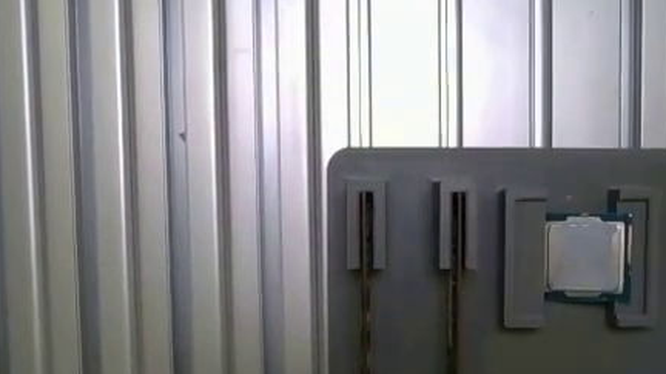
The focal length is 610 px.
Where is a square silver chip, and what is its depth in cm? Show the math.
Location: (586, 245)
Opposite edges: (586, 216), (586, 297)
Span in pixels = 297 - 216 = 81 px
True span ≈ 3.4 cm
Distance from the camera = focal length × true span / span in pixels = 610 × 3.4 / 81 = 25.6 cm
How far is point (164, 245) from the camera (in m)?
0.261
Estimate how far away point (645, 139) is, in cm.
26.1
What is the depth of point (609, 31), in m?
0.260
